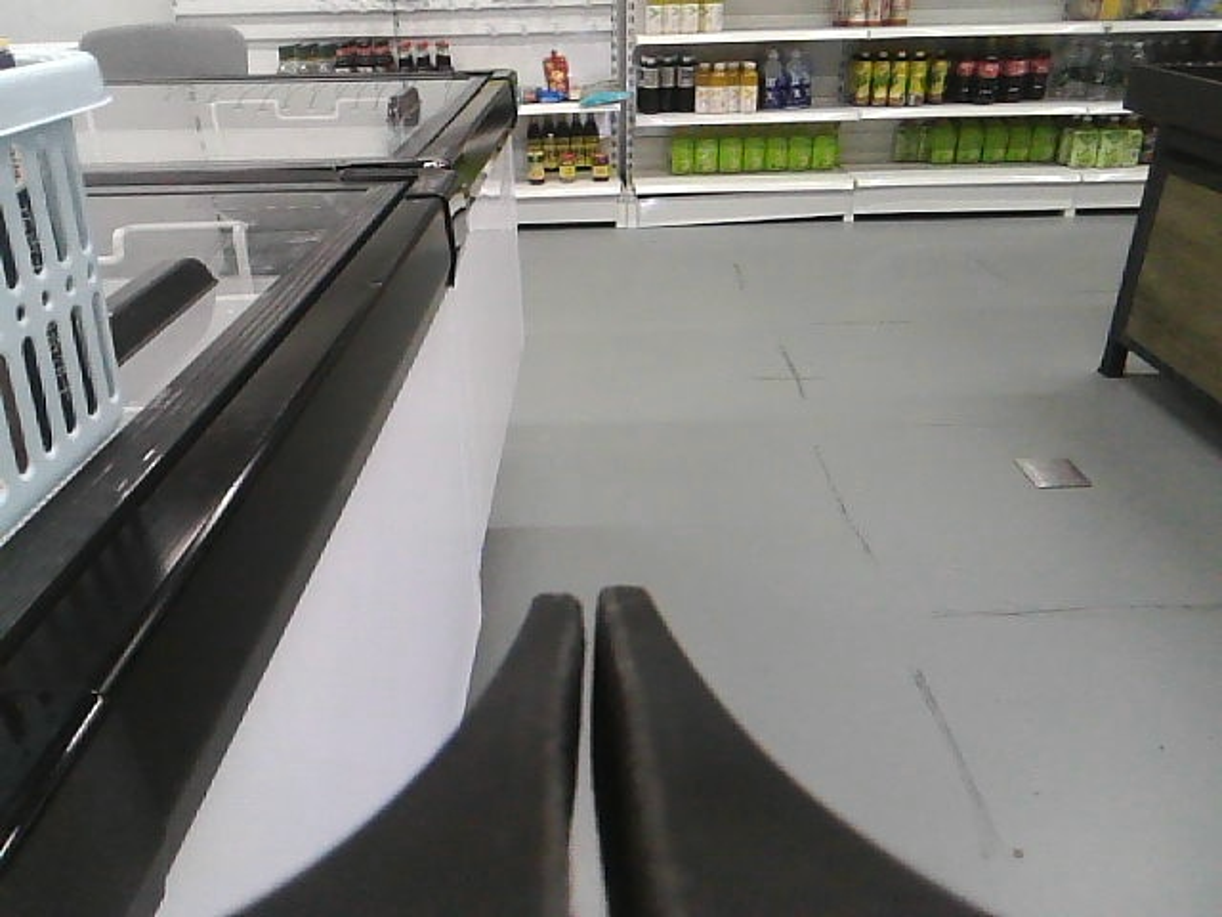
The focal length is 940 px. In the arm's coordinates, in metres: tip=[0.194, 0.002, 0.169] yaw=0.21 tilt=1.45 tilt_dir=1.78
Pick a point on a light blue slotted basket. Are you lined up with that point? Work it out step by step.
Light blue slotted basket: pixel (42, 287)
Spot straight below the gripper: below the picture
Gap right in the picture ≈ -0.194 m
Gap up in the picture ≈ 0.237 m
Picture right, in the arm's axes = (cos(yaw), sin(yaw)) = (cos(0.21), sin(0.21)) = (0.978, 0.208)
Picture up, in the arm's axes = (-sin(yaw), cos(yaw)) = (-0.208, 0.978)
Move = gap right · picture right + gap up · picture up = -0.194 · (0.978, 0.208) + 0.237 · (-0.208, 0.978) = (-0.239, 0.191) m
Goal = tip + move = (0.194, 0.002) + (-0.239, 0.191) = (-0.045, 0.193) m
Length of the move = √((-0.239)² + 0.191²) = 0.306 m
Lined up (within 0.02 m)? 0.306 ≥ 0.02, so no
